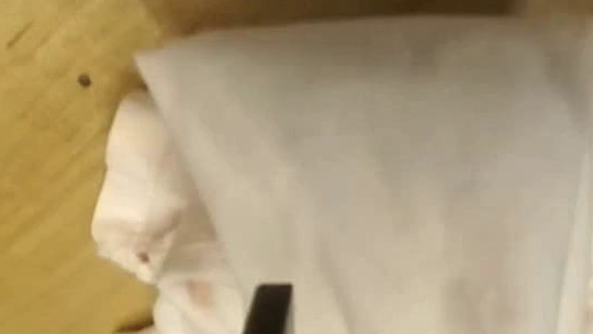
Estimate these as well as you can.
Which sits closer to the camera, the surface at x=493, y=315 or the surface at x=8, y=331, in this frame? surface at x=493, y=315
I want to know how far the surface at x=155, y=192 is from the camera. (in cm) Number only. 28.5
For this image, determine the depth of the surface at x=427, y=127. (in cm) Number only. 20.8
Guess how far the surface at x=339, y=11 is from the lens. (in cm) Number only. 27.0
